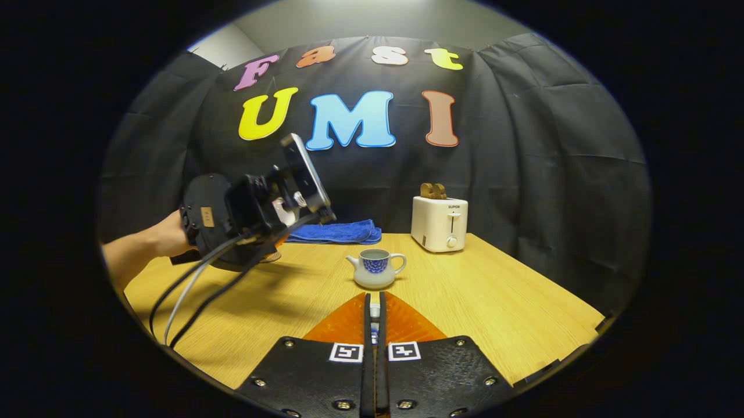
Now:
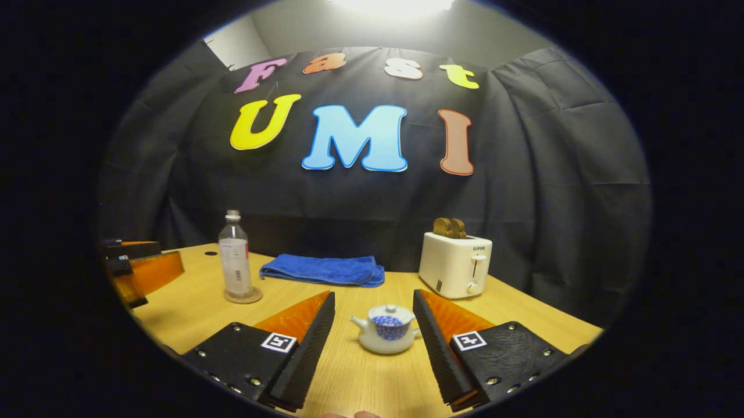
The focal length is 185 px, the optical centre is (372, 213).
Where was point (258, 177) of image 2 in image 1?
[268, 161]
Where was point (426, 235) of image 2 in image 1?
[414, 199]
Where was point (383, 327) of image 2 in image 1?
[368, 260]
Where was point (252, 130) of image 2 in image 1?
[258, 122]
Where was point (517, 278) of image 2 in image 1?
[504, 241]
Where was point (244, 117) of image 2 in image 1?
[248, 111]
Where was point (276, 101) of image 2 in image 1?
[276, 95]
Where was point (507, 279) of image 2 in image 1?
[493, 241]
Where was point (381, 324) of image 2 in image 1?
[367, 258]
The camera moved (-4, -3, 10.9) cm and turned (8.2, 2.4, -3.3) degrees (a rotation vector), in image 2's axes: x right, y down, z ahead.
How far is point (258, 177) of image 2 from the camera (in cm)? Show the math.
Match in image 1: (268, 161)
Lens distortion: too large to triangulate
Depth: about 57.6 cm
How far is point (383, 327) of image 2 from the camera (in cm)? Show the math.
Match in image 1: (368, 260)
Lens distortion: too large to triangulate
Depth: about 18.6 cm
